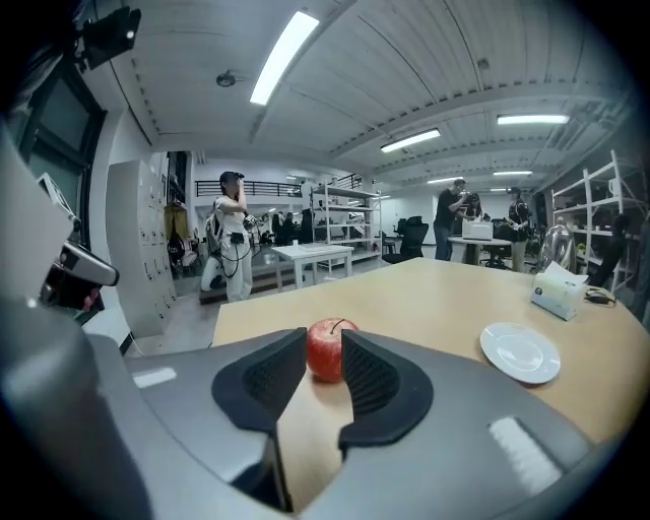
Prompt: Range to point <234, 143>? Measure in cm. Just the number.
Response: 229.8

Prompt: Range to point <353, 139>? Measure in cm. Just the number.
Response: 278.5

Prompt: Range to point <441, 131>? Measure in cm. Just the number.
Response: 209.7

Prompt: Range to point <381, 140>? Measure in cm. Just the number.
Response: 279.6

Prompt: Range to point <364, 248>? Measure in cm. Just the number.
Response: 480.3

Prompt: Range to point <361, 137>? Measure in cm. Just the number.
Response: 265.4

